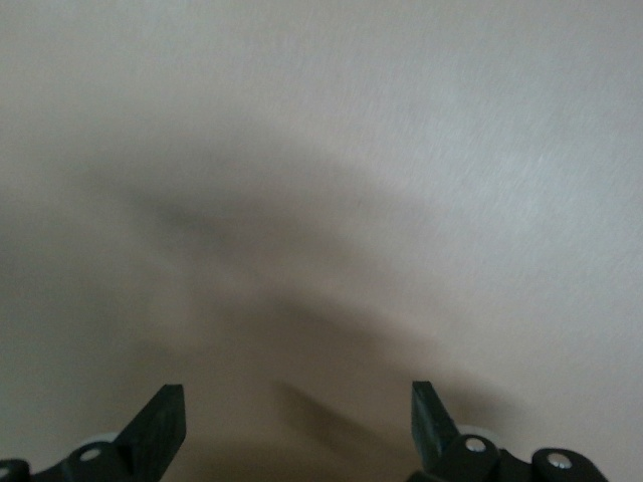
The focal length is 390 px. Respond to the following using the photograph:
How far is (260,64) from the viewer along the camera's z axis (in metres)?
0.169

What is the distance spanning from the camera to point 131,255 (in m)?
0.192

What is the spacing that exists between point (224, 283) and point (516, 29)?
169 mm

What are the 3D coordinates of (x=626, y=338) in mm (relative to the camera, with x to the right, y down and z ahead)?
(139, 43, 178)

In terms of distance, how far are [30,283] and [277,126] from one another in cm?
15.3

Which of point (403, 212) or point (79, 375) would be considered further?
point (79, 375)

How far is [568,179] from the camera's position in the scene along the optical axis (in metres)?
0.166

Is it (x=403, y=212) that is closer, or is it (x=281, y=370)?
(x=403, y=212)

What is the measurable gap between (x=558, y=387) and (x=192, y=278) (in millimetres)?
185

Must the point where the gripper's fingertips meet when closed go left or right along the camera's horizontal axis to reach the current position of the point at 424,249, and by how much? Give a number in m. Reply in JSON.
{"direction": "right", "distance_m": 0.056}

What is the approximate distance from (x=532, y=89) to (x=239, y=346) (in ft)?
0.583

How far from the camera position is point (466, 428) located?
0.188 m

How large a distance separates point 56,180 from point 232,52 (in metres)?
0.106

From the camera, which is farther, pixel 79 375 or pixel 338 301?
pixel 79 375

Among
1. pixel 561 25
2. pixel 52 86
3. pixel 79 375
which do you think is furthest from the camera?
pixel 79 375

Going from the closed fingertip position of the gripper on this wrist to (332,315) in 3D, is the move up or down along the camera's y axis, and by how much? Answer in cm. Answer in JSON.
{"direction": "up", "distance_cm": 2.8}

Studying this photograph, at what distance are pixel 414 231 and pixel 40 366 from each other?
8.29 inches

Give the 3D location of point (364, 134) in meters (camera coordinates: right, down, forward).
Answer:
(0.017, -0.049, 0.170)

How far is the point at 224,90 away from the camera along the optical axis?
0.564ft

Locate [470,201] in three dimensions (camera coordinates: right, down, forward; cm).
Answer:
(6.5, -2.0, 17.2)

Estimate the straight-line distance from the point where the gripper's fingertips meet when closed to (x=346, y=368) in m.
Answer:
0.036

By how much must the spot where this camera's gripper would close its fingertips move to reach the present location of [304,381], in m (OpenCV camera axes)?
(0.000, 0.006, 0.032)

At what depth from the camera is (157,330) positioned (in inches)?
7.83

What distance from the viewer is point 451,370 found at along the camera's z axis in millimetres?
188

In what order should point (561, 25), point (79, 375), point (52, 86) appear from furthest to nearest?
1. point (79, 375)
2. point (52, 86)
3. point (561, 25)

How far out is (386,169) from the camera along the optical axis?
6.79 inches

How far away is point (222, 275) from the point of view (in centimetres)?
18.9
